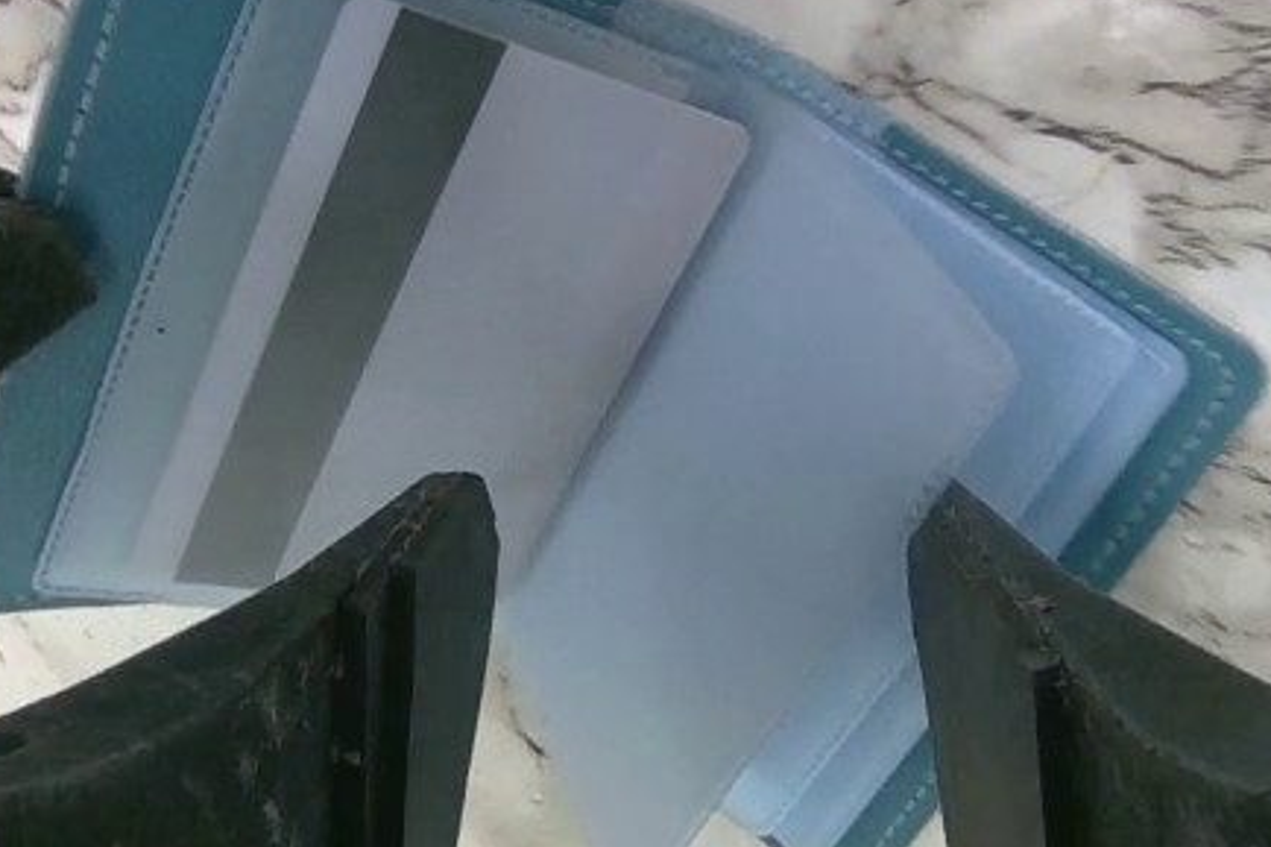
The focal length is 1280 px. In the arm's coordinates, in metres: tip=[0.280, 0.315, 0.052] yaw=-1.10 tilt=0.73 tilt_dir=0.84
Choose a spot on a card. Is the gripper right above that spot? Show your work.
Card: pixel (496, 194)
Where the gripper would land: (761, 441)
Gap right in the image ≈ -0.026 m
Gap up in the image ≈ 0.036 m
Image right, in the arm's axes = (cos(yaw), sin(yaw)) = (cos(-1.10), sin(-1.10)) = (0.454, -0.891)
Image up, in the arm's axes = (-sin(yaw), cos(yaw)) = (0.891, 0.454)
Move = gap right × image right + gap up × image up = -0.026 × (0.454, -0.891) + 0.036 × (0.891, 0.454) = (0.020, 0.040) m
New position = tip + move = (0.280, 0.315) + (0.020, 0.040) = (0.300, 0.355) m
Distance to move = √(0.020² + 0.040²) = 0.045 m
Lined up (within 0.02 m)? 0.045 ≥ 0.02, so no
